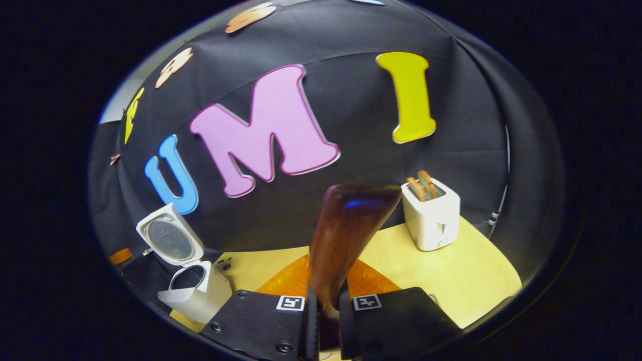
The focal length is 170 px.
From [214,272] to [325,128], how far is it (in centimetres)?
57.7

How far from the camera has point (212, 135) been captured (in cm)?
33.9

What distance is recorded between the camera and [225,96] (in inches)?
11.59

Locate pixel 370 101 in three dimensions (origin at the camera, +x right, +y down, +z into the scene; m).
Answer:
(0.118, -0.230, 0.332)

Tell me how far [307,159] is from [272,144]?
0.317 ft

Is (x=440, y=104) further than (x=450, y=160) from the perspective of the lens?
No

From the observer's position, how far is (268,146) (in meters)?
0.369

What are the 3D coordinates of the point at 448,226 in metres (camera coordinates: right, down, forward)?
(0.310, 0.115, 0.292)

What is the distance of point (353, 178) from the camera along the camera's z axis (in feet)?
1.443

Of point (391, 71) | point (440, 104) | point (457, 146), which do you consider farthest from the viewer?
point (457, 146)

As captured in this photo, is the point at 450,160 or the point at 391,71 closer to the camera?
the point at 391,71

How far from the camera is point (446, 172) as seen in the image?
433 mm

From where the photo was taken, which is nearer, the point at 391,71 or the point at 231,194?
the point at 391,71

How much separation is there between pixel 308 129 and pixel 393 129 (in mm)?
221

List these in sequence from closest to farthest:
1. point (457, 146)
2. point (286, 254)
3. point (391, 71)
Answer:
point (391, 71) → point (457, 146) → point (286, 254)

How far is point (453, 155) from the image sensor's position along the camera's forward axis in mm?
396

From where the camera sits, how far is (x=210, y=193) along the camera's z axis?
0.430 meters

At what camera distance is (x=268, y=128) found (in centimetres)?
34.6

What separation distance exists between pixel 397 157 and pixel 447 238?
29.4cm

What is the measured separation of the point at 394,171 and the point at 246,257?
0.729 m

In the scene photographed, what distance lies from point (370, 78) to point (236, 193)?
0.514 metres

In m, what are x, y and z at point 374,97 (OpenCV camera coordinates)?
(0.128, -0.243, 0.326)

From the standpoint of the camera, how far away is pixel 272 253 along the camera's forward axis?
59.5 cm
